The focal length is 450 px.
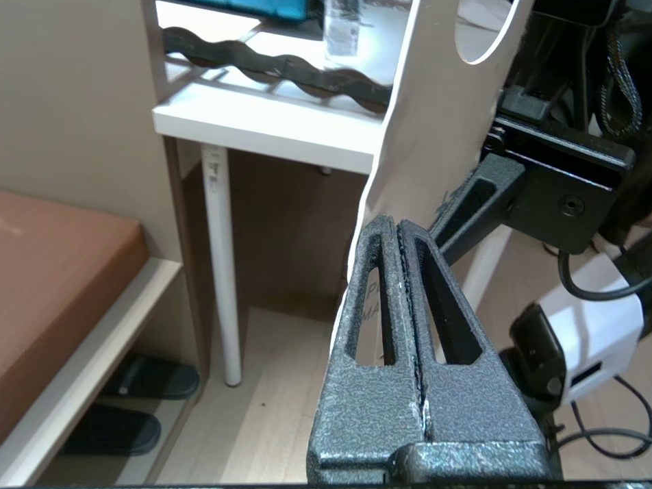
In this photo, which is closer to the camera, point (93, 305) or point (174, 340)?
point (93, 305)

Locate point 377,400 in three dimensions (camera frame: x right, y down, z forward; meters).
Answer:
(0.008, 0.025, 0.071)

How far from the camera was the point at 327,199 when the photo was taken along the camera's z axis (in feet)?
5.608

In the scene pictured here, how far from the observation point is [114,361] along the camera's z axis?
2.157ft

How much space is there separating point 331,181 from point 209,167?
1.121 m

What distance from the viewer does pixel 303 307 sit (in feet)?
4.249

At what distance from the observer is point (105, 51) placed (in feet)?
1.964

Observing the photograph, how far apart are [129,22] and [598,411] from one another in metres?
1.335

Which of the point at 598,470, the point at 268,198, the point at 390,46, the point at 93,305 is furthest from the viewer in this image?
the point at 268,198

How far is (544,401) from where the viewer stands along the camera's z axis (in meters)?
0.440

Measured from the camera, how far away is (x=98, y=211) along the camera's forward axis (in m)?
0.774

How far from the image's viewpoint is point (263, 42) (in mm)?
810

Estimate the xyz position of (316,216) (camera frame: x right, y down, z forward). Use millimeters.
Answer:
(-31, -103, 1629)

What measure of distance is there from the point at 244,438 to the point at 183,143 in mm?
649

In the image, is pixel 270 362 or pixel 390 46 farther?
pixel 270 362

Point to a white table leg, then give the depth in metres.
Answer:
[221, 270], 0.844 metres

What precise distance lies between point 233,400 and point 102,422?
0.901 ft

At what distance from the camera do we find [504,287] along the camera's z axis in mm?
1447
